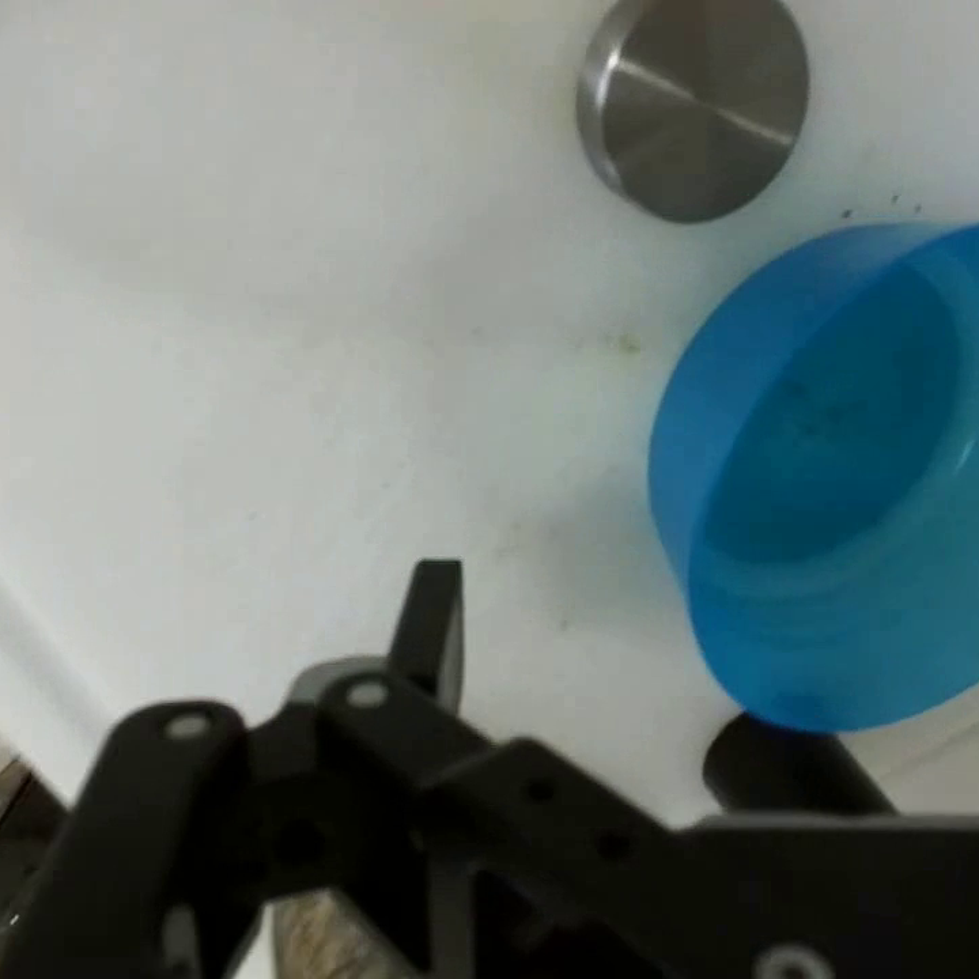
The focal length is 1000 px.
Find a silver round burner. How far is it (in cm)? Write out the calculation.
Location: (698, 65)
Edges: (578, 111), (805, 111)
Apparent span = 805 − 578 = 227 px
True span ≈ 4.5 cm
Distance from the camera = focal length × true span ÷ apparent span = 1000 × 4.5 ÷ 227 = 19.8 cm
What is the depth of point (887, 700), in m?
0.261
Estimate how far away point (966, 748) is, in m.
0.345
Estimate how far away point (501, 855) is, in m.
0.086
